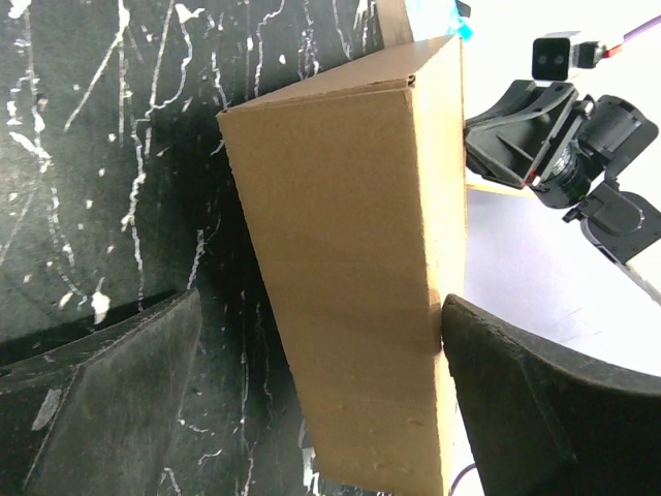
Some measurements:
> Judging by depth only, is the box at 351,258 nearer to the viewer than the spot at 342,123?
No.
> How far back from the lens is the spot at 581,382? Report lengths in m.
~0.068 meters.
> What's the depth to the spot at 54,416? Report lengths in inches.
~2.7 inches.
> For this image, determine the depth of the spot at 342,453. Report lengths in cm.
~18.0 centimeters.
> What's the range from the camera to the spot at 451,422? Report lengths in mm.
~181 millimeters.
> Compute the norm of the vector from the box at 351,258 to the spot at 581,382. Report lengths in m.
~0.072 meters.
